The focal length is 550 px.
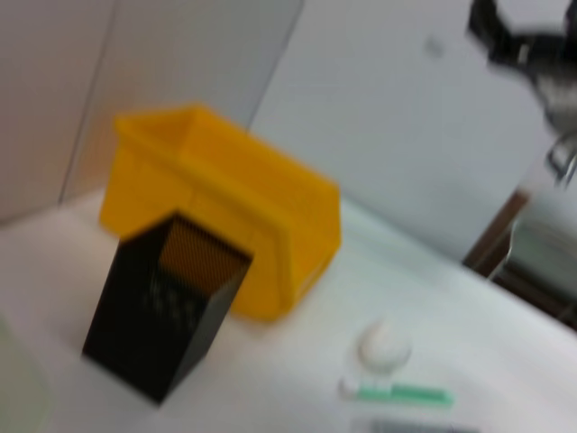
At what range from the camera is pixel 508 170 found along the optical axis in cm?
78.3

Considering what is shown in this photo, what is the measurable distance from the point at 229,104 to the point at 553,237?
212.3 centimetres

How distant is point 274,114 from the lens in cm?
84.5

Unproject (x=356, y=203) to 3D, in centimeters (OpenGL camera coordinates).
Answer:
(11.7, 2.5, -86.6)

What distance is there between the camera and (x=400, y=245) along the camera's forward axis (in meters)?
0.796

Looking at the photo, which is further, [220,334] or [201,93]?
[201,93]

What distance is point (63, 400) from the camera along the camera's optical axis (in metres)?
0.364

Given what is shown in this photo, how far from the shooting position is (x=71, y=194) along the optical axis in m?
0.544

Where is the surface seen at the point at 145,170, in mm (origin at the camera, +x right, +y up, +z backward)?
(-119, 42, -480)

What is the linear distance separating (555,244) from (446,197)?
180.9cm

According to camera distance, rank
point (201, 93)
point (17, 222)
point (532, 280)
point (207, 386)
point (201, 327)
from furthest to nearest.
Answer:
point (532, 280)
point (201, 93)
point (17, 222)
point (207, 386)
point (201, 327)

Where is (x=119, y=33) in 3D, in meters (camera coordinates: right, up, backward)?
(-0.135, 0.154, -0.461)

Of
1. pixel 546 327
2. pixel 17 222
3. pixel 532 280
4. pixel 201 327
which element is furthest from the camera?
pixel 532 280

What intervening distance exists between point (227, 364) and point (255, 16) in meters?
0.415

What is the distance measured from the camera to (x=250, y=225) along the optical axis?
1.505 feet

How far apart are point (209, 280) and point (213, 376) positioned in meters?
0.079

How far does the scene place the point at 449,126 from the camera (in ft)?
2.553

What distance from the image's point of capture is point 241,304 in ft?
1.636

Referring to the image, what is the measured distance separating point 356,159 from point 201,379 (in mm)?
495

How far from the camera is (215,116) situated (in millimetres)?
580

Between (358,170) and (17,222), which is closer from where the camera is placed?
(17,222)

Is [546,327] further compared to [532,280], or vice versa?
[532,280]

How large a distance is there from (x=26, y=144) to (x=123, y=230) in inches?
4.63
